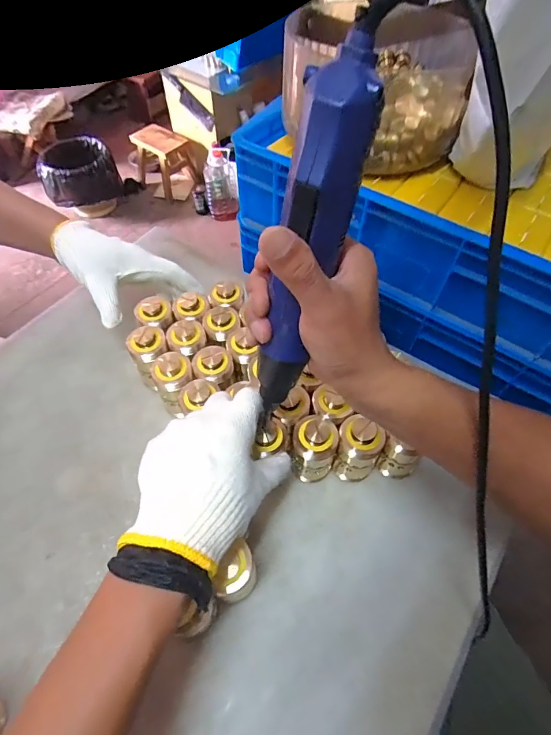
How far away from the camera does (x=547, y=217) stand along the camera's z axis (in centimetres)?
41.1

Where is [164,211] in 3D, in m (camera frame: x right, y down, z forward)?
(-0.565, -0.795, 2.061)

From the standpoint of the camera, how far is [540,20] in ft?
0.827

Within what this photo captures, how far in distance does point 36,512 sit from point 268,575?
0.234 m

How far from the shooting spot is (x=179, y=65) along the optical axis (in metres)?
1.789

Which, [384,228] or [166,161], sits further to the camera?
[166,161]

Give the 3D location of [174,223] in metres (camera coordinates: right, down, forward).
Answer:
(-0.518, -0.733, 2.060)

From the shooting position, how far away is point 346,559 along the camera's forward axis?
1.224ft

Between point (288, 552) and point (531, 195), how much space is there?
1.469ft

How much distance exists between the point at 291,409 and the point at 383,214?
8.98 inches

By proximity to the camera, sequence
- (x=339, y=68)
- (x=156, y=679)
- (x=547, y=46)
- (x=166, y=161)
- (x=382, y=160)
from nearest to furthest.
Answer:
(x=339, y=68), (x=547, y=46), (x=156, y=679), (x=382, y=160), (x=166, y=161)

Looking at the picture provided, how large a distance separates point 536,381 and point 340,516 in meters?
0.266

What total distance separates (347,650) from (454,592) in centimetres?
10.6

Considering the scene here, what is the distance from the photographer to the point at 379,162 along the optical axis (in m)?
0.421

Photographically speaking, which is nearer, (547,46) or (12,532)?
(547,46)

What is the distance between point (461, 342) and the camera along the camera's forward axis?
0.474 m

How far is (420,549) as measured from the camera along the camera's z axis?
14.74 inches

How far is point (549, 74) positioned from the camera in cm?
30.0

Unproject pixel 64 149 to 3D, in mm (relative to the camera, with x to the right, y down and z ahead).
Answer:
(-999, -1034, 1913)

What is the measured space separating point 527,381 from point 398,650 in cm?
30.7

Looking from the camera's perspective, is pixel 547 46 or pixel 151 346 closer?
pixel 547 46

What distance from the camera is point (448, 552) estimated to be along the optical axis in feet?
1.220

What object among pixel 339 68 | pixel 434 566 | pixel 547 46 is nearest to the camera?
pixel 339 68
